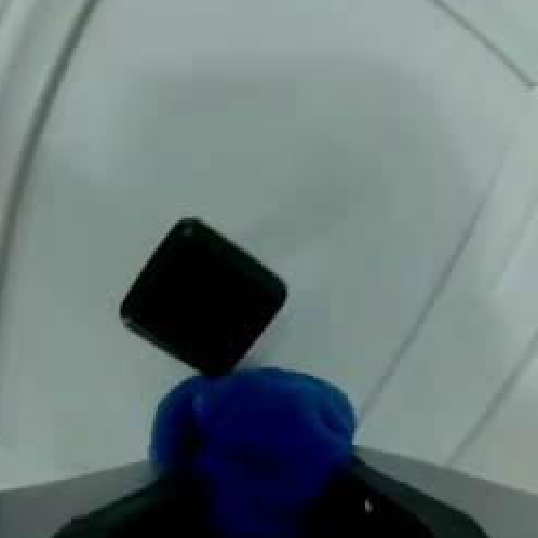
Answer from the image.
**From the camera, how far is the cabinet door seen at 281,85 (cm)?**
Roughly 7.4 cm

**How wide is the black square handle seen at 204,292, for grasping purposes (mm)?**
Roughly 30 mm

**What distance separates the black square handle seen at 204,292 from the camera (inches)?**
Roughly 2.8 in

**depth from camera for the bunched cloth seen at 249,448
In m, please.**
Roughly 0.085 m

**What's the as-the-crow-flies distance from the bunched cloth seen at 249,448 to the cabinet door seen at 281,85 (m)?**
Roughly 0.096 m

